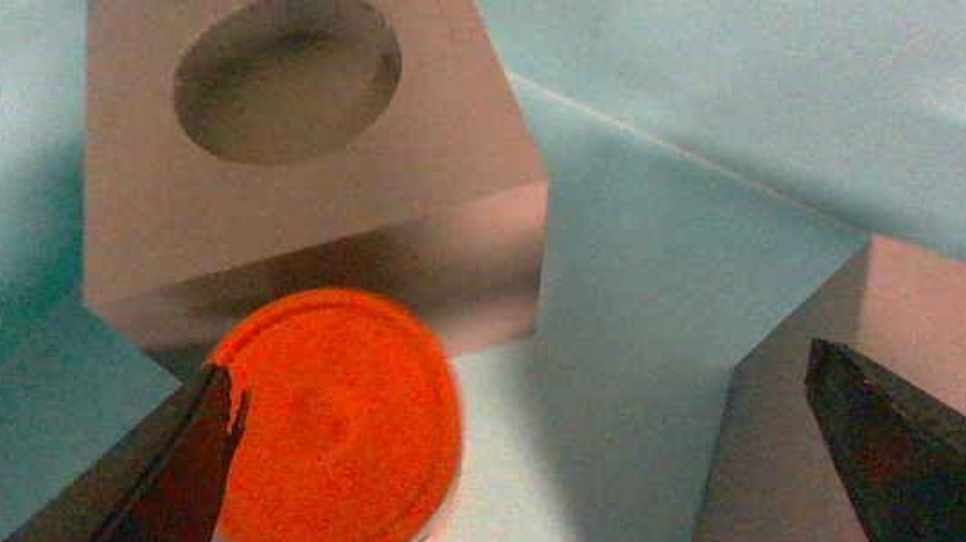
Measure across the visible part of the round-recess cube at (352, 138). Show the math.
True span ≈ 9.2 cm
Edges: (87, 158), (524, 126)
Span in pixels = √((524 − 87)² + (158 − 126)²) = 438 px
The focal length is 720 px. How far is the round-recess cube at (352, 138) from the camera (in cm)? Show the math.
Depth = focal length × true span / span in pixels = 720 × 9.2 / 438 = 15.1 cm
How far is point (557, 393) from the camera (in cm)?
20.4
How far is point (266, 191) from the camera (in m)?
0.144
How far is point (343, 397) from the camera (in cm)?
12.0
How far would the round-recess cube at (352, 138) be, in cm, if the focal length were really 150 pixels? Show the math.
Depth = focal length × true span / span in pixels = 150 × 9.2 / 438 = 3.2 cm
